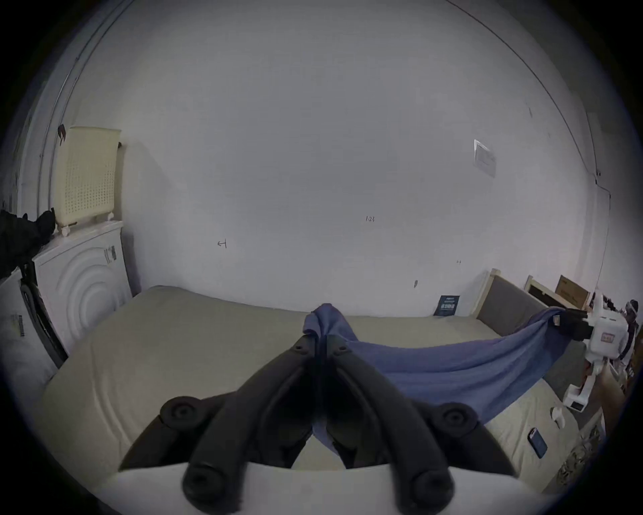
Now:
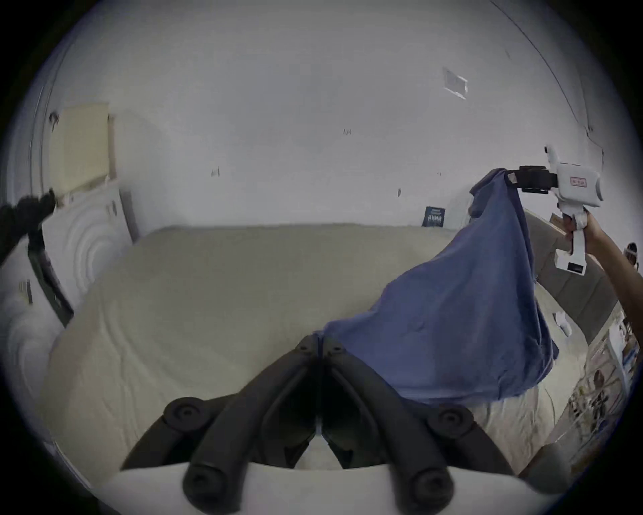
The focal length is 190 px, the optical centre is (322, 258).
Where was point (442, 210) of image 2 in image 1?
[456, 298]
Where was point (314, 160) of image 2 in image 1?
[323, 240]
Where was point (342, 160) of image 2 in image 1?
[356, 243]
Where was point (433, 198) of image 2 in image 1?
[449, 287]
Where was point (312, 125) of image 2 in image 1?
[326, 198]
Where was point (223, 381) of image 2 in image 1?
out of view
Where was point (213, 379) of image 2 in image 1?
out of view
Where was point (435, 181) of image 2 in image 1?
[454, 267]
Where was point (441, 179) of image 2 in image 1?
[460, 264]
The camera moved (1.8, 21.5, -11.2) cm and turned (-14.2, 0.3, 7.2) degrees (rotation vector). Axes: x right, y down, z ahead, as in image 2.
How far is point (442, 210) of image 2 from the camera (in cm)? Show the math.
Match in image 1: (456, 298)
Lens distortion: too large to triangulate
Depth ≈ 109.6 cm
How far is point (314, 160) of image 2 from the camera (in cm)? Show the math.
Match in image 1: (323, 240)
Lens distortion: too large to triangulate
Depth ≈ 84.9 cm
